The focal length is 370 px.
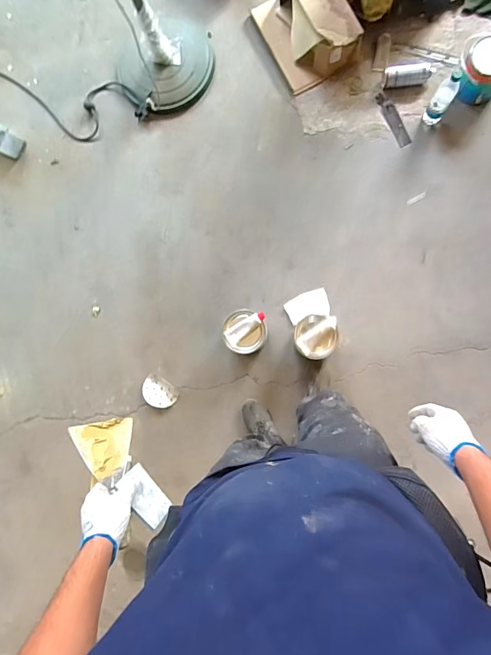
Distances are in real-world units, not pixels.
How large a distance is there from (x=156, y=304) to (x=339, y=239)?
784mm

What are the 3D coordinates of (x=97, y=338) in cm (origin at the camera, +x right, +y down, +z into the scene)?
(-61.2, 4.7, 150.9)

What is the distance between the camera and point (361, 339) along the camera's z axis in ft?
4.46

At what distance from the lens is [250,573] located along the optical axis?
0.23 m

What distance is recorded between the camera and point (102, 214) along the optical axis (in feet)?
5.37

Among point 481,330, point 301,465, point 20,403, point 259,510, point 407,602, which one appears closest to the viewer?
point 407,602

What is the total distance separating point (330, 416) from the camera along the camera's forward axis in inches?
29.48

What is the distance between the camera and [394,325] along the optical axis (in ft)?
4.42

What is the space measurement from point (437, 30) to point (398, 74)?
13.62 inches

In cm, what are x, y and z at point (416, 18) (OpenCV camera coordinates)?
(73.7, -133.7, 157.9)

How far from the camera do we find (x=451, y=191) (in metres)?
1.38

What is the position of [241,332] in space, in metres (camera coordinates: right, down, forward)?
(-0.014, 0.016, 1.265)

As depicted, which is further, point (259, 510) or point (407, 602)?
point (259, 510)

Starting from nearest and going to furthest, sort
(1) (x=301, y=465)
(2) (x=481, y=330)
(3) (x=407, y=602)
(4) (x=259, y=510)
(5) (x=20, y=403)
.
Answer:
(3) (x=407, y=602) < (4) (x=259, y=510) < (1) (x=301, y=465) < (2) (x=481, y=330) < (5) (x=20, y=403)

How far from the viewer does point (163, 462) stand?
142.7cm

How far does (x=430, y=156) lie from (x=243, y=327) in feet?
3.30

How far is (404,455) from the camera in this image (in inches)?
51.59

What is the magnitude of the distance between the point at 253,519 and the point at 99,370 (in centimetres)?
133.3

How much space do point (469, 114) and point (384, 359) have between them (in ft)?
3.38

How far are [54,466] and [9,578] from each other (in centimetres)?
48.7

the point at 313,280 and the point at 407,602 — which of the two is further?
the point at 313,280

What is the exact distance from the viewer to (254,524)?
29.7 centimetres
